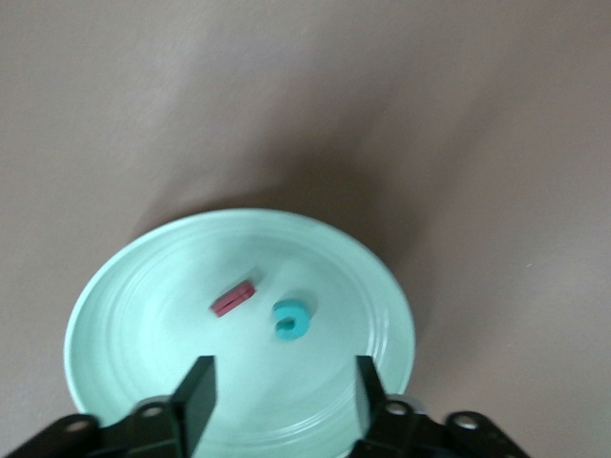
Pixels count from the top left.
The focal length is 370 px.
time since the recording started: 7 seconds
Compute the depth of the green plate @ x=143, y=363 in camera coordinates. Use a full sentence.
The green plate @ x=143, y=363 lies at roughly 22.4 cm from the camera.

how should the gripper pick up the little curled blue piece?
pinch it gently by its sides

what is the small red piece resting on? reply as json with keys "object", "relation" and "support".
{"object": "small red piece", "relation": "on", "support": "light green plate"}

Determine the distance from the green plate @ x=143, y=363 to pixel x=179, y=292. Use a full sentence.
Between the green plate @ x=143, y=363 and pixel x=179, y=292, the distance is 5.4 cm.

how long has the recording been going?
it's been going for 7 seconds.

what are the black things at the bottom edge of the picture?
the gripper's fingers

